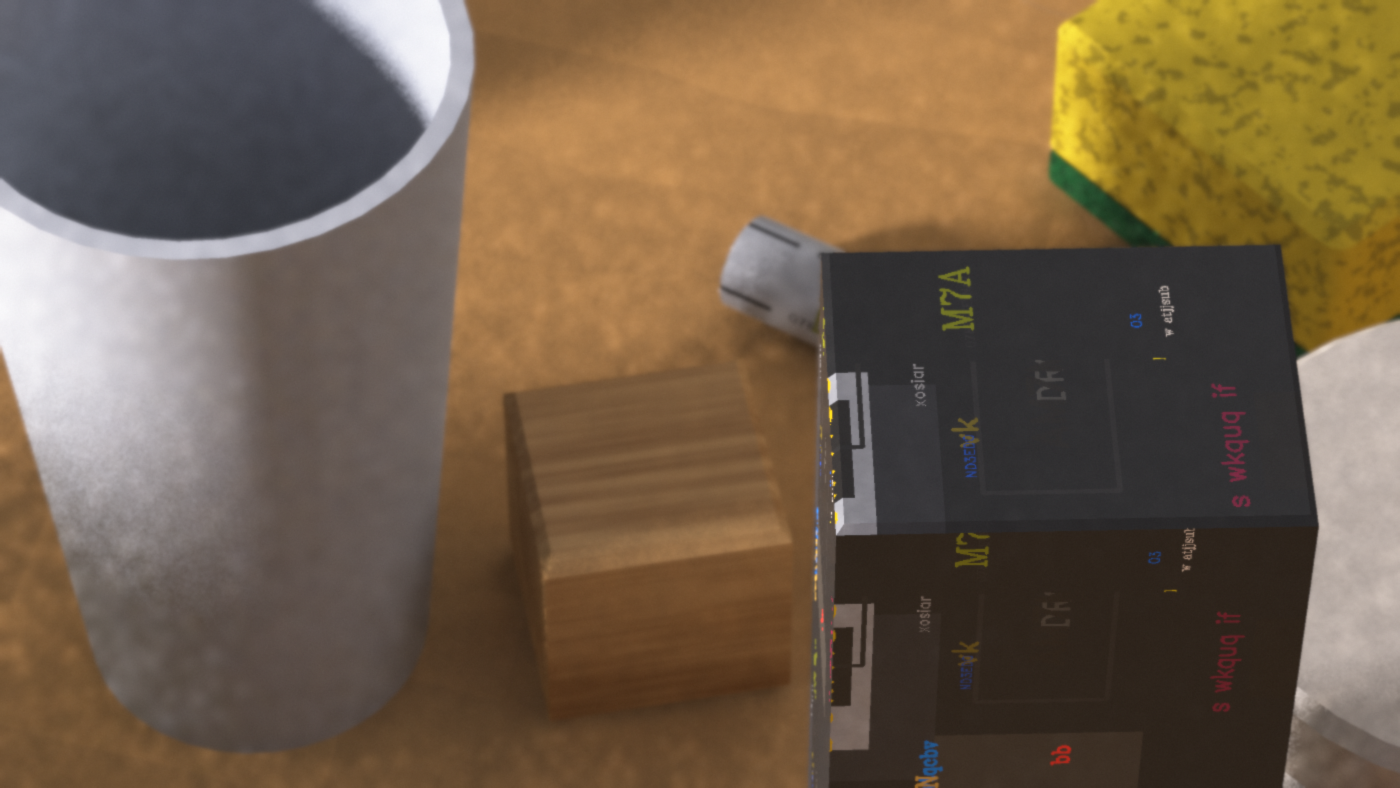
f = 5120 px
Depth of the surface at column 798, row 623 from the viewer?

714 millimetres.

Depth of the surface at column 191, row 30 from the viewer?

668 millimetres.

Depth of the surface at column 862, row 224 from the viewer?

765 millimetres.

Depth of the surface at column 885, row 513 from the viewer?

493 millimetres.

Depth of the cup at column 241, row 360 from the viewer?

628 millimetres.

